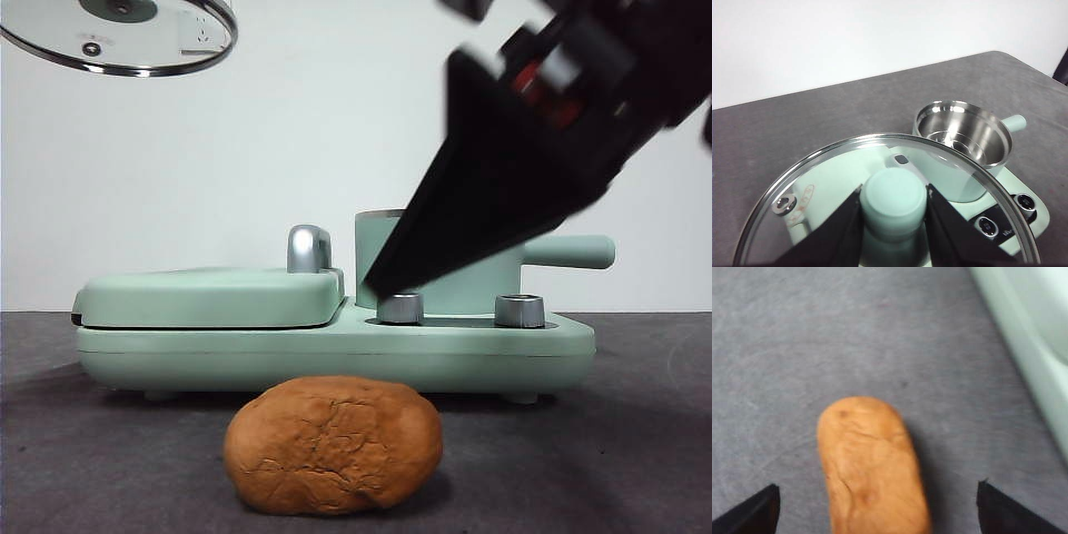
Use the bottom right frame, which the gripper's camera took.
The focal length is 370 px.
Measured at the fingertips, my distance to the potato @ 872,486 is 5 cm.
